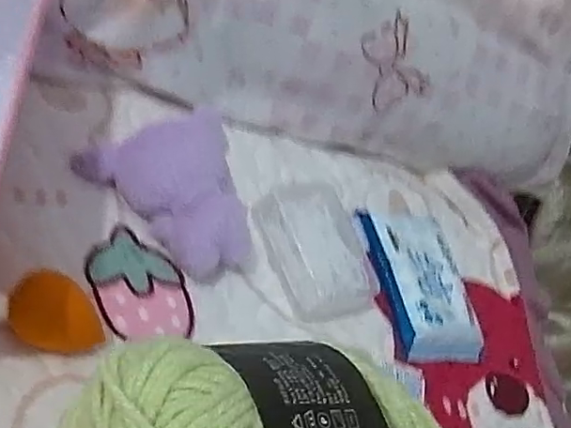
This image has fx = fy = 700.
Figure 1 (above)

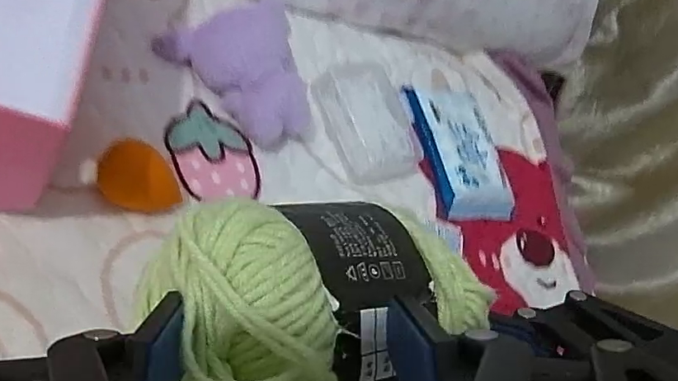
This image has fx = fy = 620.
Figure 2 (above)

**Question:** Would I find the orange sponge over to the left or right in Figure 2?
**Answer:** Left

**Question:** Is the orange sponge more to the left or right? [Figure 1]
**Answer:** Left

